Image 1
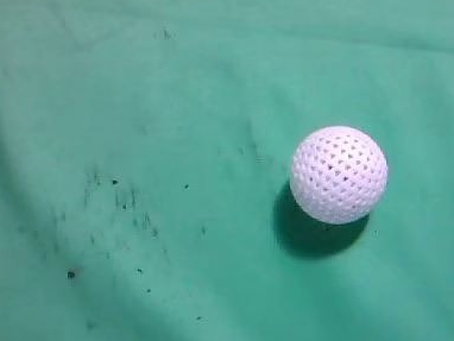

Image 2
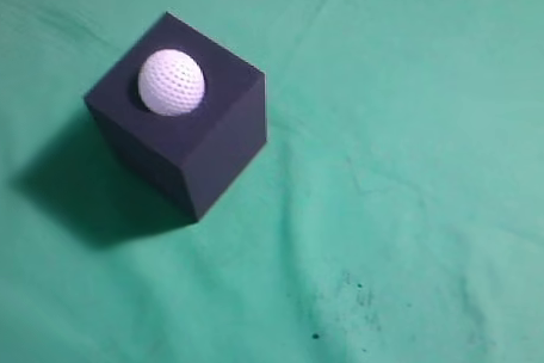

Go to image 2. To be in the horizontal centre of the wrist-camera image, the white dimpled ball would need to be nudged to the right.
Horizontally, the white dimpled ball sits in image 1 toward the right.
